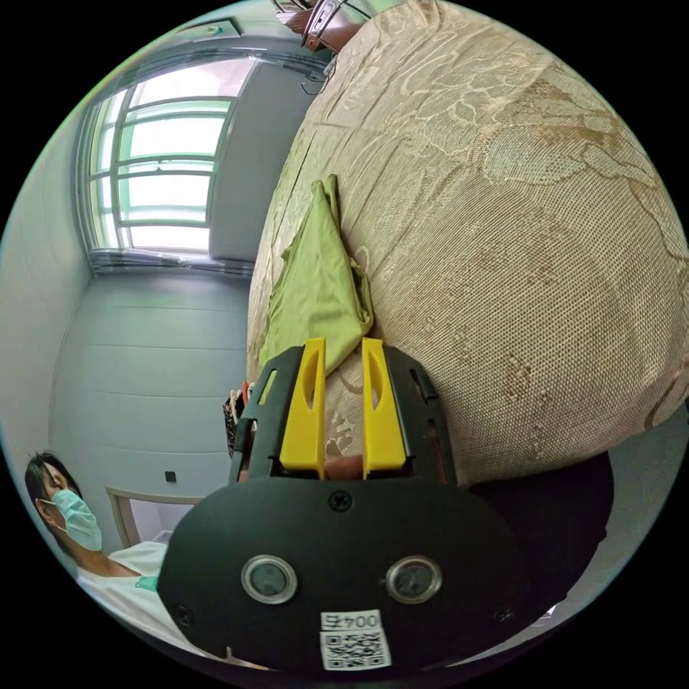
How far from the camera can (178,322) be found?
197.5 centimetres

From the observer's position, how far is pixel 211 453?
5.216 feet

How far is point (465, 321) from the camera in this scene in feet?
0.341

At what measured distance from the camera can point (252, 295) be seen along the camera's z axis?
1.664 metres

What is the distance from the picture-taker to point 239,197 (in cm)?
160.6

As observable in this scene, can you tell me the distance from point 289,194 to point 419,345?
89.4 cm

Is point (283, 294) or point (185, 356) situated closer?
point (283, 294)

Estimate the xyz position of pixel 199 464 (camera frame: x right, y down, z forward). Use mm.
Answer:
(-1458, 1133, 1471)

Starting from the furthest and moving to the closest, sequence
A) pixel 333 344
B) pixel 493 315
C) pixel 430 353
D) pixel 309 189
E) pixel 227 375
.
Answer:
pixel 227 375 → pixel 309 189 → pixel 333 344 → pixel 430 353 → pixel 493 315

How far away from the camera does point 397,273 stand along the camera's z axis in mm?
164

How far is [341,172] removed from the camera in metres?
0.278

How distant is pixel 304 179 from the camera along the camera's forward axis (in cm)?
49.8

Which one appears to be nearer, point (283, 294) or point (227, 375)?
point (283, 294)

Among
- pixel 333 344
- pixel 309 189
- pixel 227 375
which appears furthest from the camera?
pixel 227 375

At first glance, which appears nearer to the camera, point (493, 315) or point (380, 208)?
point (493, 315)

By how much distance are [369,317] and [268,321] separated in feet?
2.057

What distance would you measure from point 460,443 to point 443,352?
0.059 m

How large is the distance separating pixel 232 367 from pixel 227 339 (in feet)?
1.226

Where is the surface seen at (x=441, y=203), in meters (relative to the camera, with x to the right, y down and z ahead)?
(0.072, -0.111, 0.118)

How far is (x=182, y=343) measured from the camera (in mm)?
1913

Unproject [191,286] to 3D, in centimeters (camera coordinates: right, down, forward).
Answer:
(-217.1, -88.5, 224.8)

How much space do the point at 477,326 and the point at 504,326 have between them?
0.051 ft

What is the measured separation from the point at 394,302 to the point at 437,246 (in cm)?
5.8
